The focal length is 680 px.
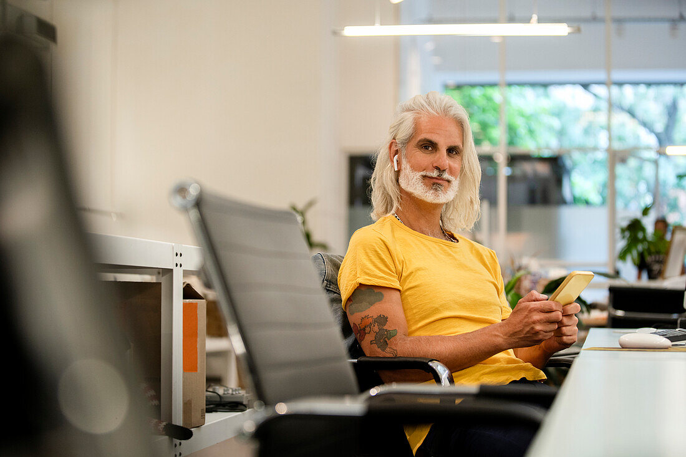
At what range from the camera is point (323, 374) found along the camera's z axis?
1093mm

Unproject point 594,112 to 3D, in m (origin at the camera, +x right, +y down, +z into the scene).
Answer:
(2.80, -1.29, 7.58)

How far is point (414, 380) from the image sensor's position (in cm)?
155

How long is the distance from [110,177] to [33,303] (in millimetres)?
6694

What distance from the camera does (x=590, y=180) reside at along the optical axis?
7488mm

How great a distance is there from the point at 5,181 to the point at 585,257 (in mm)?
7507

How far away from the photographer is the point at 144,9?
7020 mm

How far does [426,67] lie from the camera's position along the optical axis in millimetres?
7824

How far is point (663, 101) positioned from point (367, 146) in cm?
335

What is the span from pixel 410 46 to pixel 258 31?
1.74 m

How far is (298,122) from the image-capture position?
22.0 ft

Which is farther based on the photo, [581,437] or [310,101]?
[310,101]

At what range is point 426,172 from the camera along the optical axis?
1.91 meters

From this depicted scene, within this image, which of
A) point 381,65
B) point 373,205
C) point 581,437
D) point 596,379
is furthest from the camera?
point 381,65

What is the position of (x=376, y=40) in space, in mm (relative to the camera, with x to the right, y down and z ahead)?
(362, -2035, 7387)

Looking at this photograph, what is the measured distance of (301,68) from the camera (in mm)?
6738

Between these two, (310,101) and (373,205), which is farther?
(310,101)

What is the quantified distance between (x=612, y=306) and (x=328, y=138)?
12.3 feet

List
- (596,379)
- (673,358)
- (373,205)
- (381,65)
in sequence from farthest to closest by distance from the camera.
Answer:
(381,65) → (373,205) → (673,358) → (596,379)

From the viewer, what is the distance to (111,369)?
503 millimetres

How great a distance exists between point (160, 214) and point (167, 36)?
1834 millimetres

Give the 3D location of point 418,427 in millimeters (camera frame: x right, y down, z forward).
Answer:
(155, 411, 1408)

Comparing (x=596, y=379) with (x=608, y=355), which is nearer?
(x=596, y=379)
